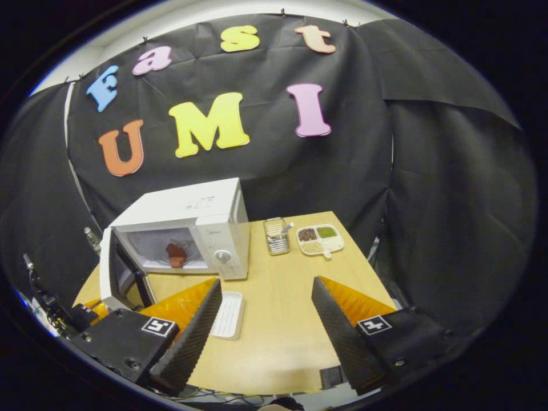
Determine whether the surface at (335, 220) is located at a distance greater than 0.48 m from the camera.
yes
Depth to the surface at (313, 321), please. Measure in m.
Somewhere near 0.364 m.
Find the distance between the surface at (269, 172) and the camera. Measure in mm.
Looks like 847 mm.
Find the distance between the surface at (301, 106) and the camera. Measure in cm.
Approximately 70.5 cm.
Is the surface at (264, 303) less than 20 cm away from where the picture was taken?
no
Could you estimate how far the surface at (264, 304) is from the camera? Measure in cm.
About 43.1 cm.
